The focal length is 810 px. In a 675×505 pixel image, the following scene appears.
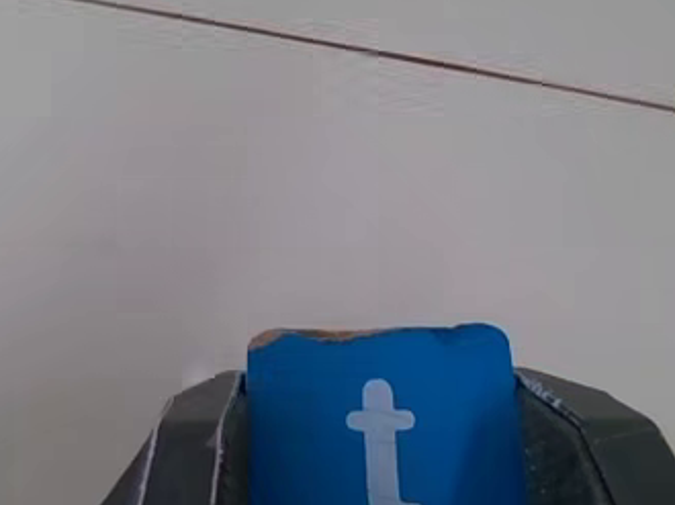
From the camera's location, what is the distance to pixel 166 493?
0.069 meters

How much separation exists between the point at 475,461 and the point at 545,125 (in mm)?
111

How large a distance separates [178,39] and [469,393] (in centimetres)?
12.2

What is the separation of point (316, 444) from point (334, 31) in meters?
0.127

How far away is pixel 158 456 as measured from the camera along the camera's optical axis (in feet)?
0.247

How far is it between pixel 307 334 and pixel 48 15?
0.410 ft

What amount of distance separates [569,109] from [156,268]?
101mm

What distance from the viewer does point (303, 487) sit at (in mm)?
89

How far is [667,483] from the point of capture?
0.070 meters

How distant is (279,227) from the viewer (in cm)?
15.5

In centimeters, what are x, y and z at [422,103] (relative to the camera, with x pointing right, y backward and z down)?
(1.8, -18.4, -3.2)

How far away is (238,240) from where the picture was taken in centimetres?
15.1

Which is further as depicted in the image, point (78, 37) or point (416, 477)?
point (78, 37)

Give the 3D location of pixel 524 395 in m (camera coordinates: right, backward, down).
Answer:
(0.021, -0.094, 0.017)

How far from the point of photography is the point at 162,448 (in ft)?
0.253

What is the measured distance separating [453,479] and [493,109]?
114mm

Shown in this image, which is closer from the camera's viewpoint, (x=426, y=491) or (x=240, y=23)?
(x=426, y=491)

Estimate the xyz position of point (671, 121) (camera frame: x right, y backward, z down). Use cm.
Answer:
(7.3, -19.2, -2.8)

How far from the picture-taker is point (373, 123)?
6.99 inches

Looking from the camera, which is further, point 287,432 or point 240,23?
point 240,23

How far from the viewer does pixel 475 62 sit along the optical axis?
19.5cm
